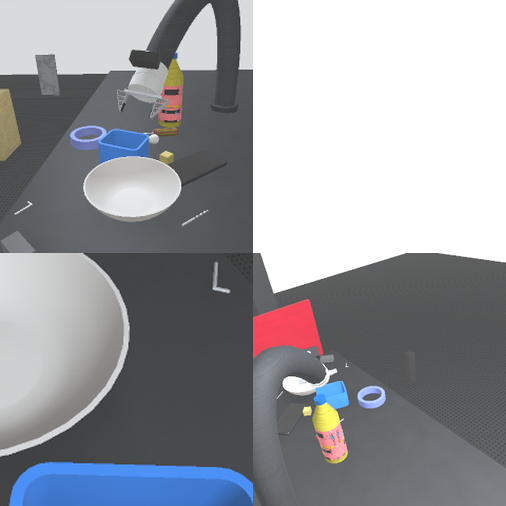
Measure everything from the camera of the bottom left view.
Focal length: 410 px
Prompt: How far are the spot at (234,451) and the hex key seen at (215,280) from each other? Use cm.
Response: ~14.9 cm

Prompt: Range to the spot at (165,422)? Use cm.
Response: ~26.0 cm

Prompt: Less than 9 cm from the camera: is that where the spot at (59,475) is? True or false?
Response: false

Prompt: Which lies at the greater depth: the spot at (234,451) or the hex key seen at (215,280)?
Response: the hex key seen at (215,280)

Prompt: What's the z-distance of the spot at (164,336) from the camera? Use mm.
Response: ~300 mm

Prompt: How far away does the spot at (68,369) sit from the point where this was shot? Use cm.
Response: ~25.7 cm

